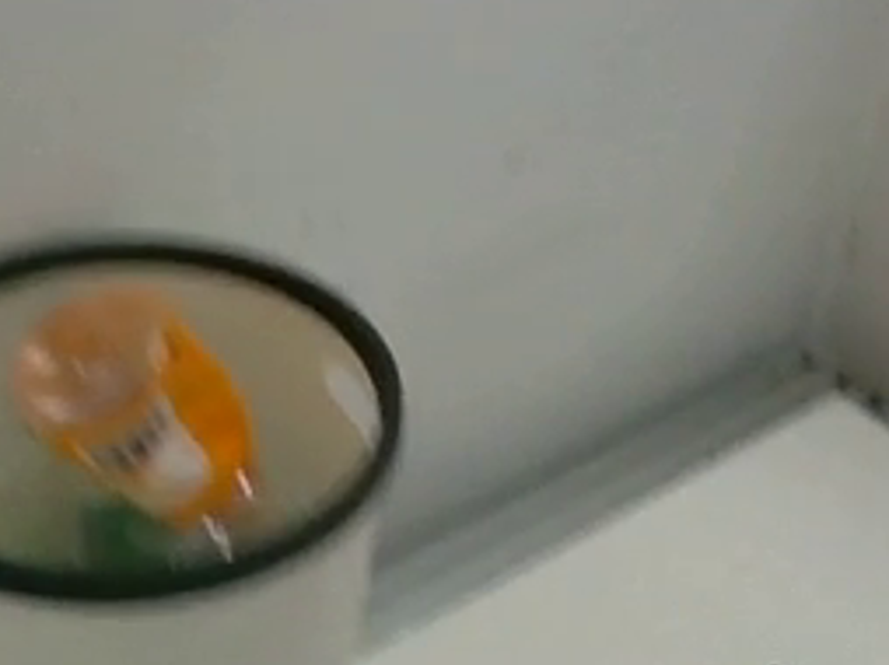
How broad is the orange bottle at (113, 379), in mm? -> Approximately 59mm
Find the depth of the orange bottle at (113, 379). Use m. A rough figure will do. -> Approximately 0.46m
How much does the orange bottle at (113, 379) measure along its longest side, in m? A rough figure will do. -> Approximately 0.09m
